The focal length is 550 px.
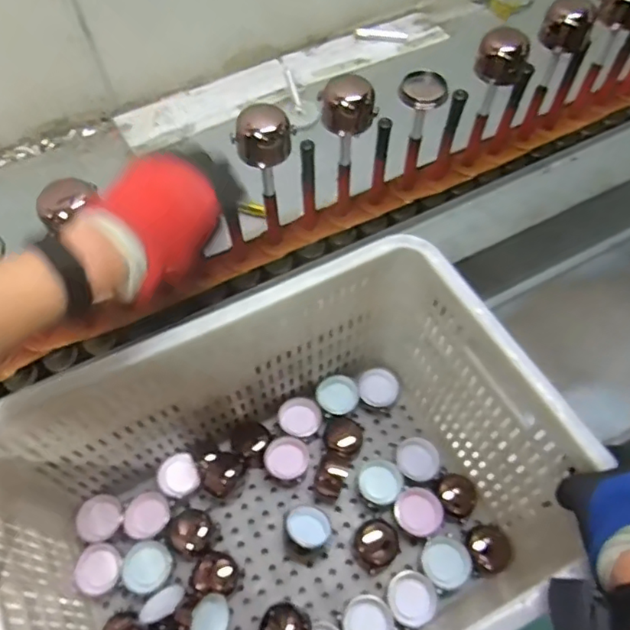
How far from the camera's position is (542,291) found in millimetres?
897

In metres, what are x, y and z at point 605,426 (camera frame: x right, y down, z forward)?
(0.420, 0.161, 0.792)

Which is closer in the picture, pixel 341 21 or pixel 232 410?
pixel 232 410

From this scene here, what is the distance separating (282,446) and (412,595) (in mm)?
238

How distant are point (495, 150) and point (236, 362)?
1.607ft

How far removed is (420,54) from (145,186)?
0.692 meters

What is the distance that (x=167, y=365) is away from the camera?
540 millimetres

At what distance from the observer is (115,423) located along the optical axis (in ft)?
1.951

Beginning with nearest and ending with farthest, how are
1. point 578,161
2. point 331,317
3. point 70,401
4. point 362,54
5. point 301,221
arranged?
1. point 70,401
2. point 331,317
3. point 301,221
4. point 578,161
5. point 362,54

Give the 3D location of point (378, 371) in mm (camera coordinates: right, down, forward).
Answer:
(93, 83, 798)

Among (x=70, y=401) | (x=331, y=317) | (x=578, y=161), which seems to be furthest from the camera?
(x=578, y=161)

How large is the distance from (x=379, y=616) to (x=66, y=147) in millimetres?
798

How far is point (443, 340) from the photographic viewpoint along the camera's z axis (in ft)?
2.040

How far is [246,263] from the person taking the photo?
2.337 feet

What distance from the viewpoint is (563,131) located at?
0.830 metres

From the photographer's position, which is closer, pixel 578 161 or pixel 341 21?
pixel 578 161

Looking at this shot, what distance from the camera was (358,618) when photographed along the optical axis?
637 millimetres

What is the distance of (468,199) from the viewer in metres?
0.791

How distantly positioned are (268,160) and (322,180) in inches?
12.13

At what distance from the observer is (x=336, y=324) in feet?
2.179

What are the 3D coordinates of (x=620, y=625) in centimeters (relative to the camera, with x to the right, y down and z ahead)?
(20.1, 20.4, 36.1)

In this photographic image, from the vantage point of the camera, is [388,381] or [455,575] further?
[388,381]

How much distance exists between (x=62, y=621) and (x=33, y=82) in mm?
707
